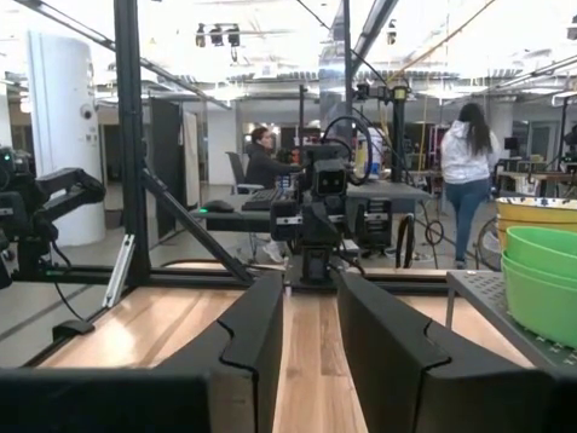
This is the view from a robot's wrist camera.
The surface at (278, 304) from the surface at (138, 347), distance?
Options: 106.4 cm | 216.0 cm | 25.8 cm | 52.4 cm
52.4 cm
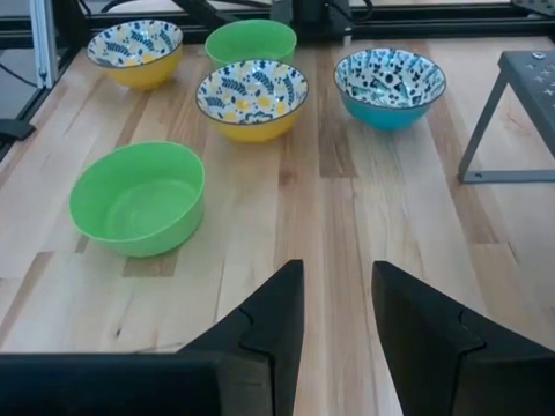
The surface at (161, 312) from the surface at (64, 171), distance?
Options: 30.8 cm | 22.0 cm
22.0 cm
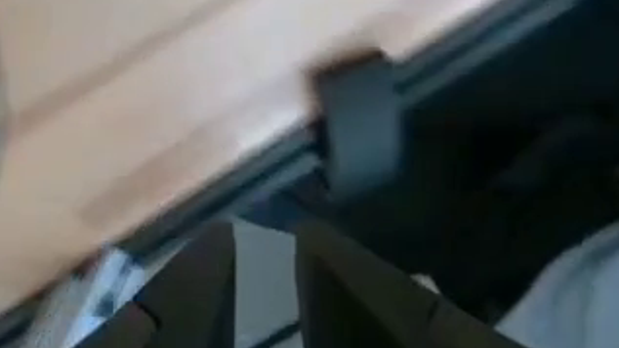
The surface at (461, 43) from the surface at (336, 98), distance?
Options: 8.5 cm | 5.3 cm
5.3 cm
